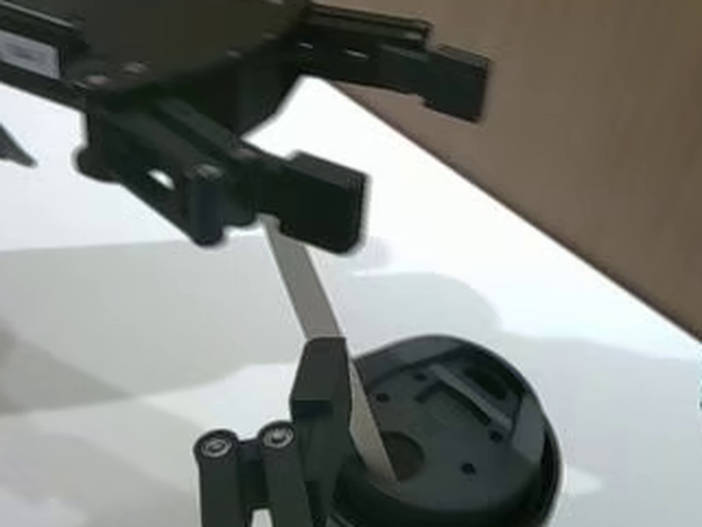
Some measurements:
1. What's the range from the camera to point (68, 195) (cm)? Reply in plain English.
The distance between the lens and point (68, 195) is 52.7 centimeters.
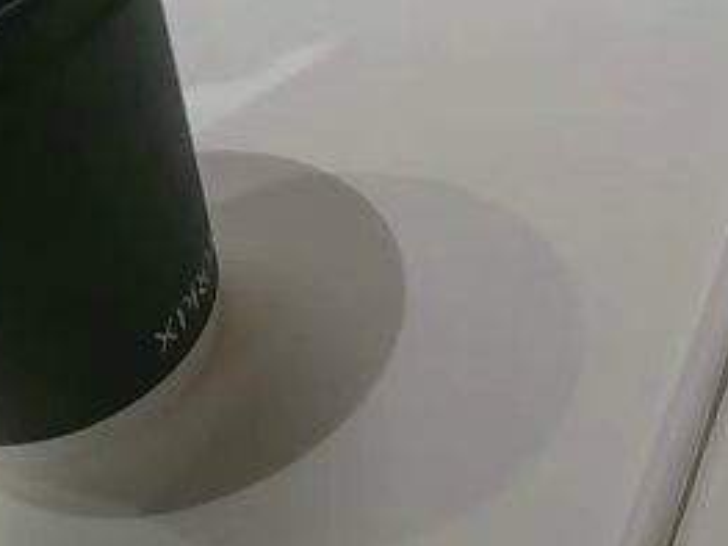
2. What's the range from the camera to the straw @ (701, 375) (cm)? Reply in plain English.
The distance between the lens and the straw @ (701, 375) is 20.0 centimeters.
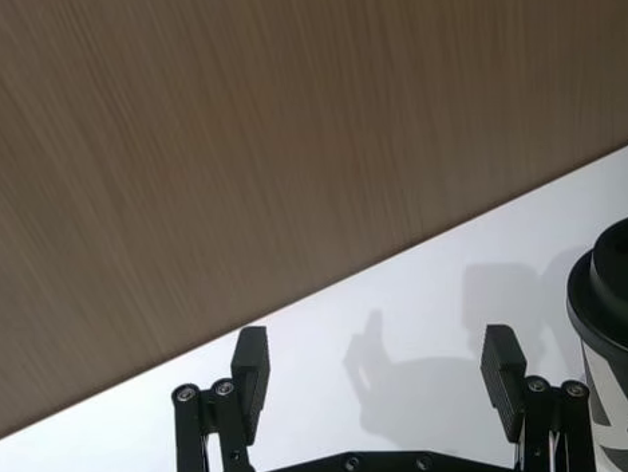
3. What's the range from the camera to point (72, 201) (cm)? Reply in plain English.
The distance between the lens and point (72, 201) is 33.3 centimeters.
